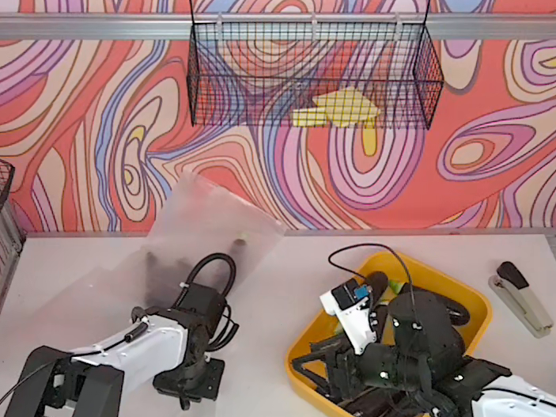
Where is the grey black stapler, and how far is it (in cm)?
(507, 284), 109.7 cm
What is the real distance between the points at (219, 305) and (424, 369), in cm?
31.8
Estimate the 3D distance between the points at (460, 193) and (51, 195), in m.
0.84
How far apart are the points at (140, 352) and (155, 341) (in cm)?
3.7
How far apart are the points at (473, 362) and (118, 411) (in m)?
0.40
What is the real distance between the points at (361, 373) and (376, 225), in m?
0.58
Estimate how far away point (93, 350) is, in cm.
57.8
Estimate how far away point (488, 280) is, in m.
1.15
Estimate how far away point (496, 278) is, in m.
1.12
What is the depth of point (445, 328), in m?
0.67
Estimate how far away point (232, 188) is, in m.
1.18
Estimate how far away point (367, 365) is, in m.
0.74
